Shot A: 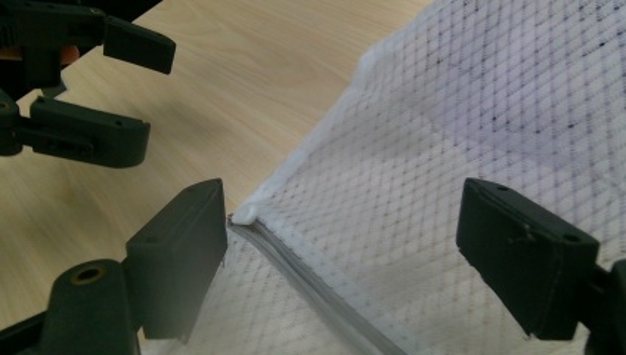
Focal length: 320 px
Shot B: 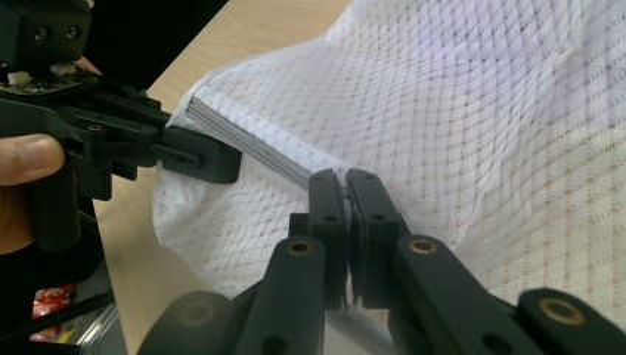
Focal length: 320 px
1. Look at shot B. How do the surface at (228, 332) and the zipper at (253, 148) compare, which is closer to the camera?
the surface at (228, 332)
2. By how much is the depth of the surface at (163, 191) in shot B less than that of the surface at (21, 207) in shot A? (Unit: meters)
0.070 m
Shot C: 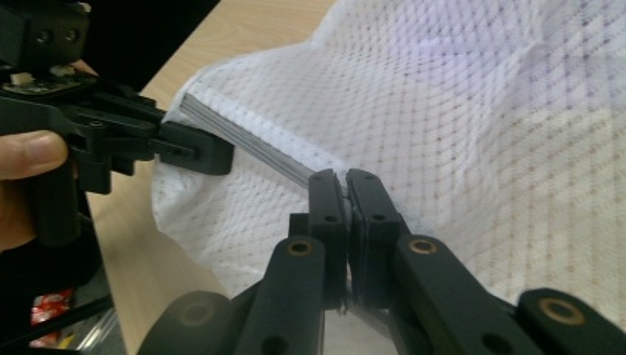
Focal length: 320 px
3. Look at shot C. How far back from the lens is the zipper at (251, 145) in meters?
0.139 m
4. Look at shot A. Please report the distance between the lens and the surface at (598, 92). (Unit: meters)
0.141 m
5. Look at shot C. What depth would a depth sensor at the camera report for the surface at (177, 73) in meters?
0.396 m
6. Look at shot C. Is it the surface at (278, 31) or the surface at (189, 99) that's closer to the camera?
the surface at (189, 99)
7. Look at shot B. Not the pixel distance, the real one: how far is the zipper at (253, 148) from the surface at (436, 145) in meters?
0.084 m
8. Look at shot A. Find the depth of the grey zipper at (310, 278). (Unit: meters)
0.161 m
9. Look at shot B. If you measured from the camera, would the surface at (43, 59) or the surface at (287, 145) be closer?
the surface at (287, 145)
